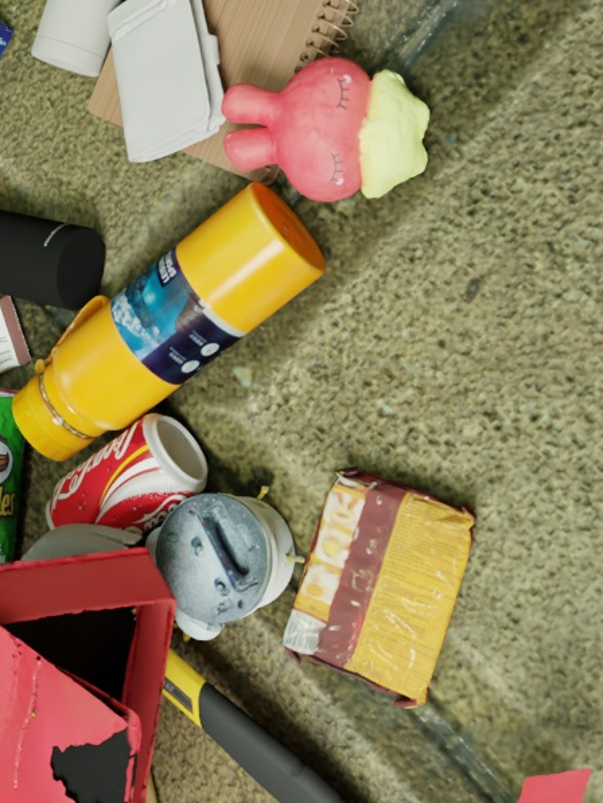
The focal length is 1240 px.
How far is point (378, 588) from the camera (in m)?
0.745
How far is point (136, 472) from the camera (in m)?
0.812
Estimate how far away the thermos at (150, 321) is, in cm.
84.1
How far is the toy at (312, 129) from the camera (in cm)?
79.0
